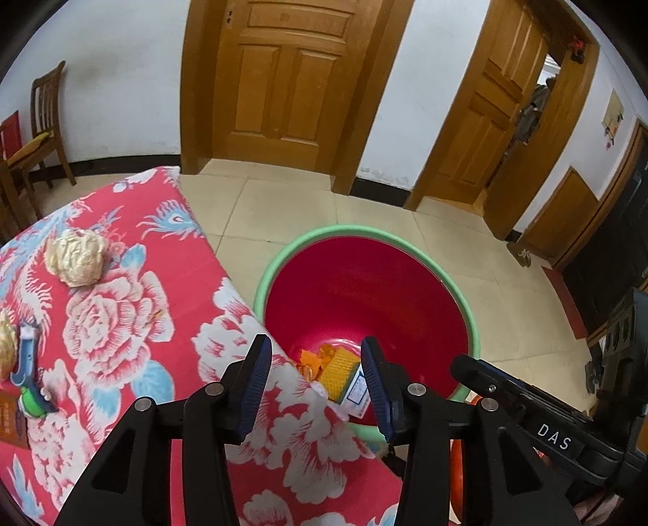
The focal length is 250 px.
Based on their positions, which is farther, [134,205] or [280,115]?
[280,115]

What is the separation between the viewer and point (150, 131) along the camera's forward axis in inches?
39.02

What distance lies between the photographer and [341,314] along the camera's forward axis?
425 millimetres

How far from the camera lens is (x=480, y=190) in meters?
1.702

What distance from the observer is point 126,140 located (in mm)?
990

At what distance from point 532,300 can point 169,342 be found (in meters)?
1.908

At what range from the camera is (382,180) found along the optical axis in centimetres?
130.5

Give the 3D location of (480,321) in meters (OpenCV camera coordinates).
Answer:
(0.771, 0.215, 1.002)

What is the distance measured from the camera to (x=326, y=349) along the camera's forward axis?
0.444 metres

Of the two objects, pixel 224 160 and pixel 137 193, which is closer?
pixel 137 193

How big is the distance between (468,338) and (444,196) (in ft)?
5.815

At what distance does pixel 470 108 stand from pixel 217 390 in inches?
71.00

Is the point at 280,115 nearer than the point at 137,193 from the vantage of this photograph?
No

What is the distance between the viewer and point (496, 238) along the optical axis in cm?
158.5

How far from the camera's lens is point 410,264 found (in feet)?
1.052

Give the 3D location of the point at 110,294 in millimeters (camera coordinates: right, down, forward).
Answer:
(-182, 15, 163)

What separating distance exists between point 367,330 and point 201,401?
403 millimetres

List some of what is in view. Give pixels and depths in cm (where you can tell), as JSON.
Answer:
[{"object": "flowered cloth", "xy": [121, 324], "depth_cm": 15.1}, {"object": "crumpled ball", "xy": [75, 257]}]
